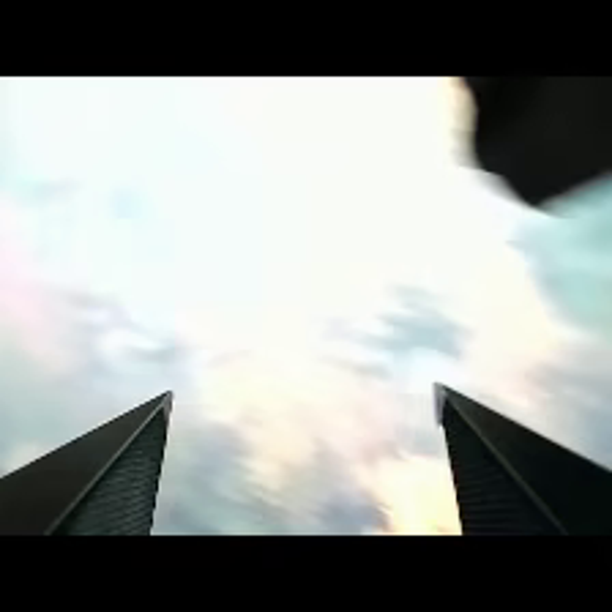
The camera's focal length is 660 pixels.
the spot at pixel [413, 230] camera depth (centimeters) ... 32.6
depth reading for the spot at pixel [422, 331] (centimeters) ... 32.7
depth of the spot at pixel [146, 378] (centimeters) ... 35.4
the spot at pixel [124, 129] depth value (centimeters) ... 34.5
camera depth of the spot at pixel [66, 340] (centimeters) ... 35.9
